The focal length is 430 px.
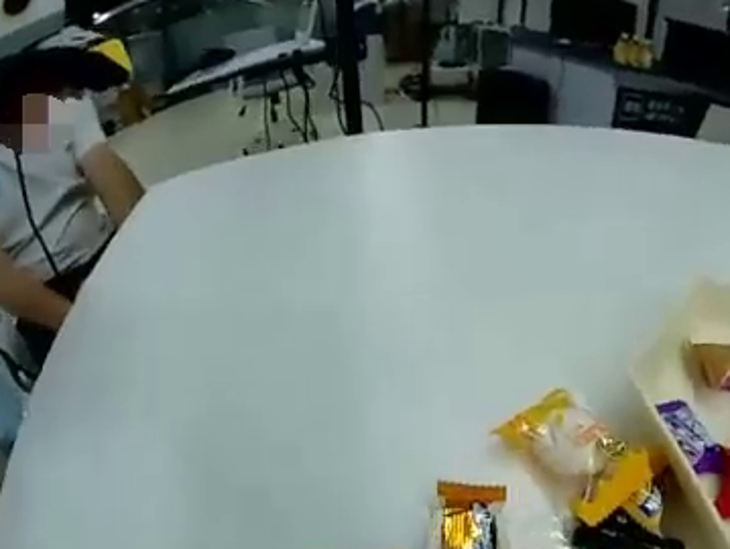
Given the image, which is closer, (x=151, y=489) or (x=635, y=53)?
(x=151, y=489)

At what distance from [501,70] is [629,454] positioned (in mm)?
2649

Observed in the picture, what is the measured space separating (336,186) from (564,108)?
2.127m

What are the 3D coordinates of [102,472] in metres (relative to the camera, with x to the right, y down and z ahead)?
(-0.157, 0.098, 0.193)

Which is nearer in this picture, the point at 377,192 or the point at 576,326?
the point at 576,326

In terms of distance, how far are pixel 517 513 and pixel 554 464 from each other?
0.026 m

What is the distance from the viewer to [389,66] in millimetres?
4060

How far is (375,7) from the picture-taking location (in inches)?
145.87

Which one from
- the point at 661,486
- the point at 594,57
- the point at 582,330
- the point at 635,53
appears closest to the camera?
the point at 661,486

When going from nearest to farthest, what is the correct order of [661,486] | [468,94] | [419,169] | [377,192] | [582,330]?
[661,486], [582,330], [377,192], [419,169], [468,94]

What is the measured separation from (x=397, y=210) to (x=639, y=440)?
273 millimetres

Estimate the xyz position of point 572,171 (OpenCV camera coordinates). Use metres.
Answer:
(0.222, -0.124, 0.433)

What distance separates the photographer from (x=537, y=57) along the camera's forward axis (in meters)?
2.220

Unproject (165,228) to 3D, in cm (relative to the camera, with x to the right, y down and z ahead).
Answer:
(-21.7, -5.8, 43.2)

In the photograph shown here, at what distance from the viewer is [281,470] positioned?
183 millimetres

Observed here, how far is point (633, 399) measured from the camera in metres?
0.184

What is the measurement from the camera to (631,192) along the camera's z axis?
389mm

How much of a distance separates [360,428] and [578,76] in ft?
7.495

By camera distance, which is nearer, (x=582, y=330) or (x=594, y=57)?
(x=582, y=330)

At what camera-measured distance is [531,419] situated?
166mm

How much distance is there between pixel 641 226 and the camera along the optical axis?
0.328m

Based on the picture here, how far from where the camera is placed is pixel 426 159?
1.580 ft

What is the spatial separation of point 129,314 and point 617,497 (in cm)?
34.9
